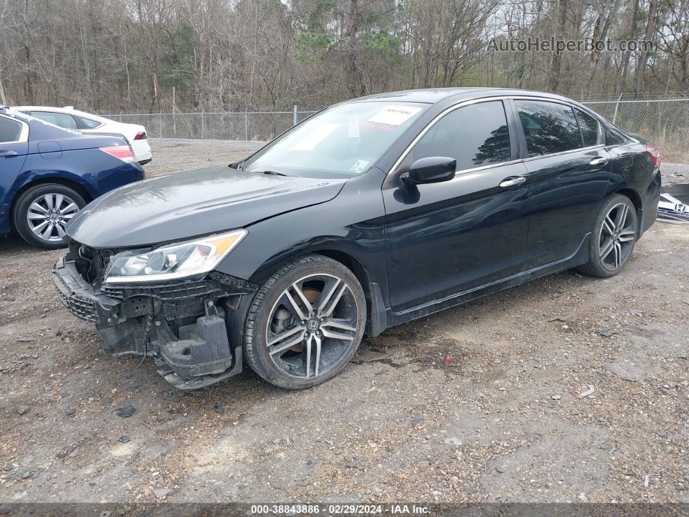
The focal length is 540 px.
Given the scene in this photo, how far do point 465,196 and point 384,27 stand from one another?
23.6m

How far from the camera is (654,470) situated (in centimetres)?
243

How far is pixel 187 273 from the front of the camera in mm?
2637

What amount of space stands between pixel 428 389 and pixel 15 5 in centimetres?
4336

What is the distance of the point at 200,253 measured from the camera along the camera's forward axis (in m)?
2.69

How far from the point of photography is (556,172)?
4.11m

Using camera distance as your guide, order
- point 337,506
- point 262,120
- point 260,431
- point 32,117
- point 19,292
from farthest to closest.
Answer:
point 262,120, point 32,117, point 19,292, point 260,431, point 337,506

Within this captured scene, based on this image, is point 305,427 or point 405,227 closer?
point 305,427

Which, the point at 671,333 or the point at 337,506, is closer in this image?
the point at 337,506

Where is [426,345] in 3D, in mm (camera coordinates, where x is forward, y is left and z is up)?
(3680, -563, -595)

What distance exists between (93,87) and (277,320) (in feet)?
140

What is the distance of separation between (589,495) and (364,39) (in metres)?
24.7

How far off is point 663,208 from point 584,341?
4.74 m

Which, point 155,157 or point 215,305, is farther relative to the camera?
point 155,157

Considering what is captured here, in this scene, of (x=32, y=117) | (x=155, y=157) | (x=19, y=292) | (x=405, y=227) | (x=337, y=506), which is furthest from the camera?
(x=155, y=157)

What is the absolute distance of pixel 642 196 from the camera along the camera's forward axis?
5.00m

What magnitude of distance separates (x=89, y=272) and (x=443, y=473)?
2325 mm

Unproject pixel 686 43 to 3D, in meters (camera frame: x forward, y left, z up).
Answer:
(20.80, -13.23, 8.32)

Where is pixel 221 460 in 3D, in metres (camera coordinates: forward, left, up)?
(2.54, 0.58, -0.95)

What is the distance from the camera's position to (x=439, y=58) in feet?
81.4

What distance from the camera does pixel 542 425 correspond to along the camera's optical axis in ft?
9.11

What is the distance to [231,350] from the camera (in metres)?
2.83

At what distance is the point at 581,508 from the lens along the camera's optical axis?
222 centimetres
